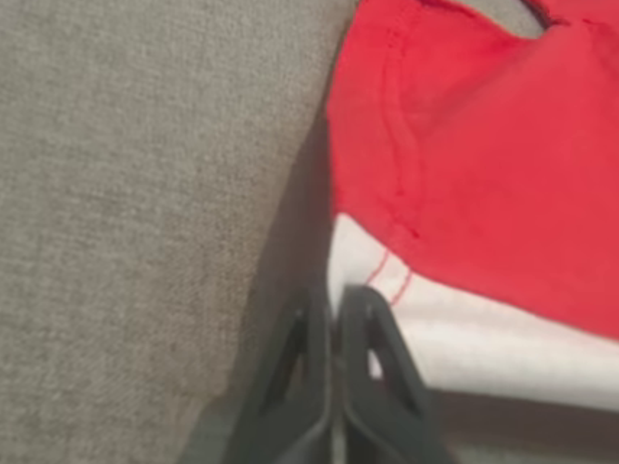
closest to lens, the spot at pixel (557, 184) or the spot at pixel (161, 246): The spot at pixel (161, 246).
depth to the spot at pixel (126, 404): 118 millimetres.
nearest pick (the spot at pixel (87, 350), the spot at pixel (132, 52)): The spot at pixel (87, 350).
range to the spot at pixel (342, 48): 188 millimetres.
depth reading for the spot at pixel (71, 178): 136 millimetres.
